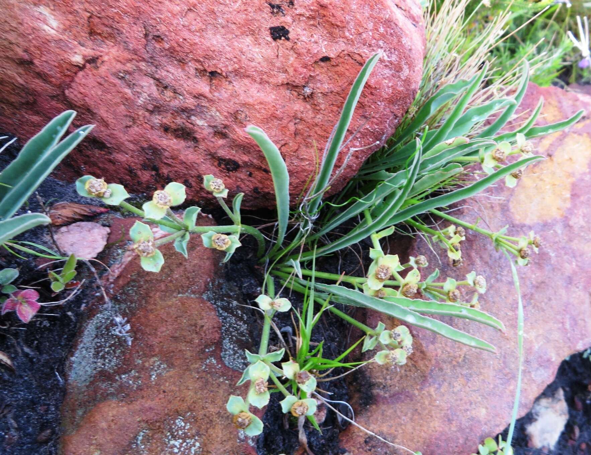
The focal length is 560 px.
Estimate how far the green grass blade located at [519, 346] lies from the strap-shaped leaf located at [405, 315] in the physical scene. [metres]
~0.085 meters.
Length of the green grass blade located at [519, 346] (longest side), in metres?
~0.094 meters.
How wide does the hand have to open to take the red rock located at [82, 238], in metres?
~0.017 meters.
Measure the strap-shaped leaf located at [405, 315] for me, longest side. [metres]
~0.085 meters.
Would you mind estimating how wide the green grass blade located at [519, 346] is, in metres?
~0.003 meters.
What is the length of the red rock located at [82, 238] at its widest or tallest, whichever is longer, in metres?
~0.025 meters.
